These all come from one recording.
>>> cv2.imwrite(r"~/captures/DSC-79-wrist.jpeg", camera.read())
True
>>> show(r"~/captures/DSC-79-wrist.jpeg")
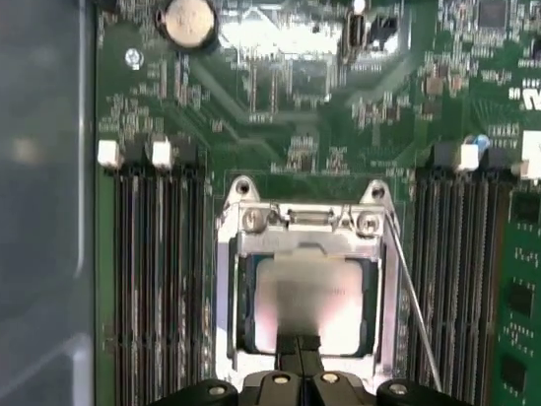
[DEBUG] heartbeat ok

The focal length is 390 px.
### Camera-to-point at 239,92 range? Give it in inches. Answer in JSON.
{"result_in": 6.3}

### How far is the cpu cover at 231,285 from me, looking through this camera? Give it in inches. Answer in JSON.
{"result_in": 6.4}

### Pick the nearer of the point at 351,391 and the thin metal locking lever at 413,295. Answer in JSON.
{"result": "point at 351,391"}

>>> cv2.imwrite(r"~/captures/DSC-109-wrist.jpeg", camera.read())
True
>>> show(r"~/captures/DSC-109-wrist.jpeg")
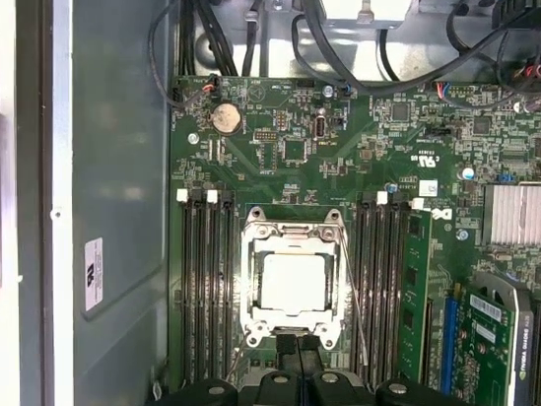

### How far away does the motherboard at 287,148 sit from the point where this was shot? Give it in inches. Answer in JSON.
{"result_in": 11.0}

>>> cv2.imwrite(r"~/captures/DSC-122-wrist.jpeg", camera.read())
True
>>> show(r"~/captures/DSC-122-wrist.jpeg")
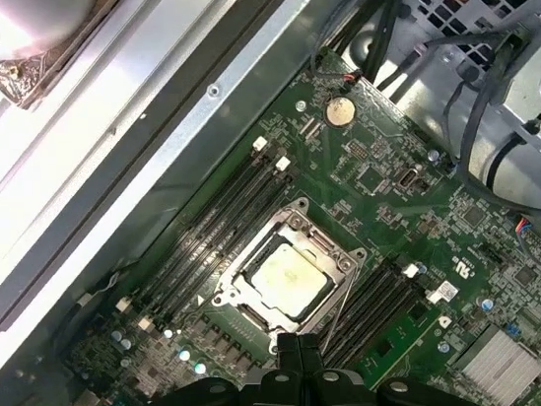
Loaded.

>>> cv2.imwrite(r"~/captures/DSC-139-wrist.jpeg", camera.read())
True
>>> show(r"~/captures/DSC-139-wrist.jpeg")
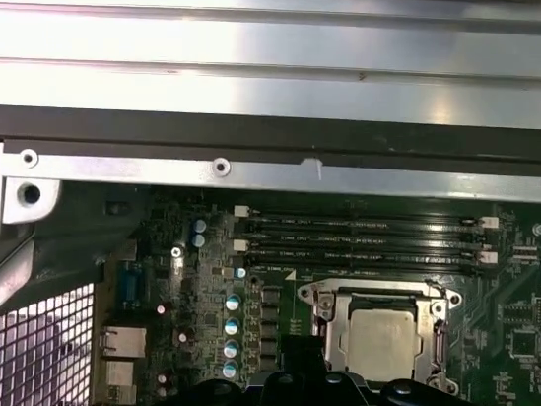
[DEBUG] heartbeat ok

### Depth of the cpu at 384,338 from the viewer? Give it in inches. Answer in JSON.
{"result_in": 9.3}

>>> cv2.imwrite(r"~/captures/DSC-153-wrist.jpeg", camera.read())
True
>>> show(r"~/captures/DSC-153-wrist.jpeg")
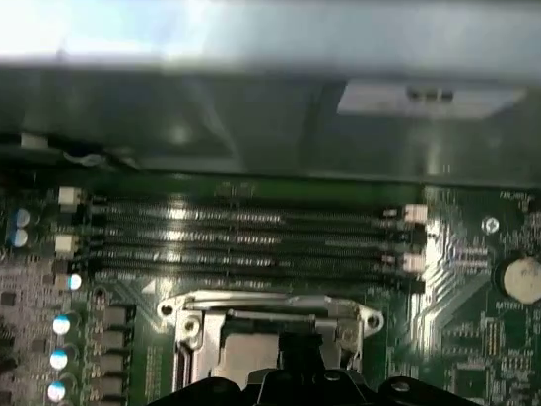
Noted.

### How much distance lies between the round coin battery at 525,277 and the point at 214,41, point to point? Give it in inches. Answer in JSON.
{"result_in": 6.9}

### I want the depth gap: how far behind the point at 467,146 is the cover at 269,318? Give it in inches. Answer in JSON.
{"result_in": 2.7}

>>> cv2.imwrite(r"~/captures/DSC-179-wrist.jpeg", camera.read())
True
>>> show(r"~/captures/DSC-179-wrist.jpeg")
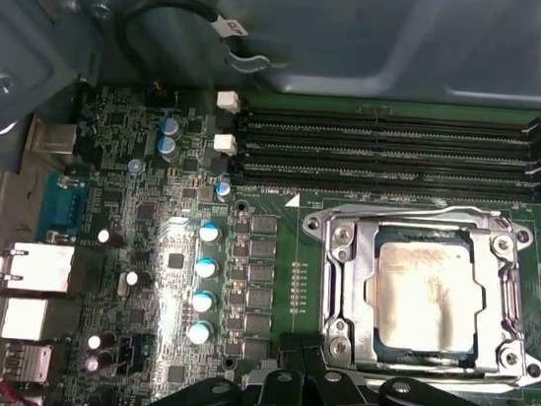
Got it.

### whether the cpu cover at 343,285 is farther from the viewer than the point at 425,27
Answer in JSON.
{"result": true}

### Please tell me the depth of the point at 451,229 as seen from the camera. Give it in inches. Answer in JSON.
{"result_in": 6.7}

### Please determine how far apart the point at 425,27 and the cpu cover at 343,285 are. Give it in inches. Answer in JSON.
{"result_in": 4.1}

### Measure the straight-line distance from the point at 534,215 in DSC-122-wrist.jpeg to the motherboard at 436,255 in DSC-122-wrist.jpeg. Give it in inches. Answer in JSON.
{"result_in": 2.8}

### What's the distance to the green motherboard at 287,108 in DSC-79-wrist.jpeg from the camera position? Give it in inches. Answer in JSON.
{"result_in": 6.3}

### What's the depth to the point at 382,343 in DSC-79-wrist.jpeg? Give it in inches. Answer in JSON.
{"result_in": 6.5}

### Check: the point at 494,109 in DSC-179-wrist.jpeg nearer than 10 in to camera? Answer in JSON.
{"result": true}

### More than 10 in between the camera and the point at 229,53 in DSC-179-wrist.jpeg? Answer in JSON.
{"result": false}

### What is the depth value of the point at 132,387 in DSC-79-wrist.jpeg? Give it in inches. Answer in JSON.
{"result_in": 6.6}

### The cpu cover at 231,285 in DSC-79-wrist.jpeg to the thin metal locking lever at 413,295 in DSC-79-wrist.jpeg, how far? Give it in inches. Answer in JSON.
{"result_in": 3.0}

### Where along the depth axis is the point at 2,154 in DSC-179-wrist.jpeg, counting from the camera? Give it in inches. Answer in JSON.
{"result_in": 5.5}

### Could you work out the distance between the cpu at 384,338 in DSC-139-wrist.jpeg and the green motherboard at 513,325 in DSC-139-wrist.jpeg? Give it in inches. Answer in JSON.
{"result_in": 3.3}

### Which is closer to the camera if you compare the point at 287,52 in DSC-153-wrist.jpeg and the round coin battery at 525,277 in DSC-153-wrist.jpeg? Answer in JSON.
{"result": "point at 287,52 in DSC-153-wrist.jpeg"}

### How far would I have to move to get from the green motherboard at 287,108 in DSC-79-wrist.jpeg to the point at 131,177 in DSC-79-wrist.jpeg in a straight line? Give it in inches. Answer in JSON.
{"result_in": 2.7}

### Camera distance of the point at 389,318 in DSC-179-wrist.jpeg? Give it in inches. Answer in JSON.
{"result_in": 6.3}

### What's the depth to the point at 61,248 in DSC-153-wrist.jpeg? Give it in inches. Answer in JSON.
{"result_in": 6.4}

